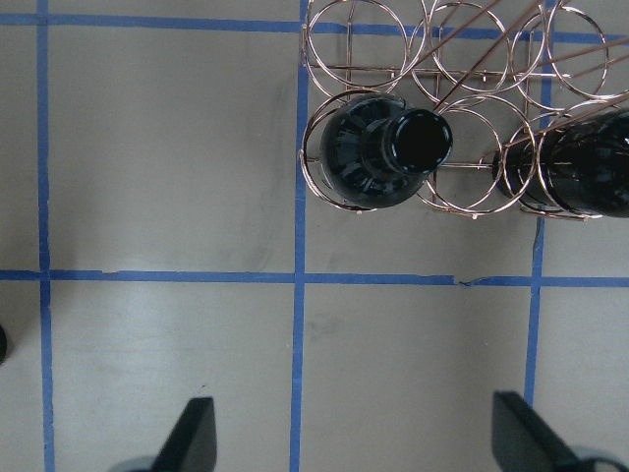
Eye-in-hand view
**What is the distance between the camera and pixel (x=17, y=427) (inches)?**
17.7in

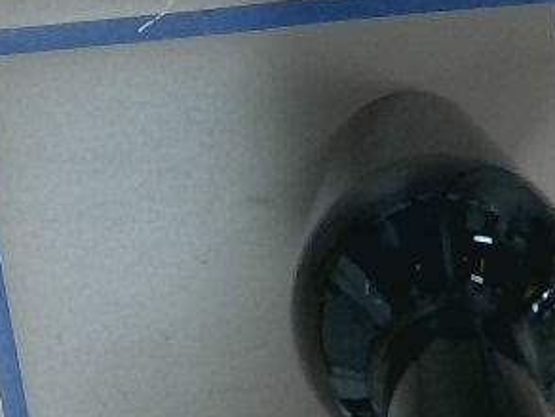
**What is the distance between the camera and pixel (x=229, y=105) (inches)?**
13.9in

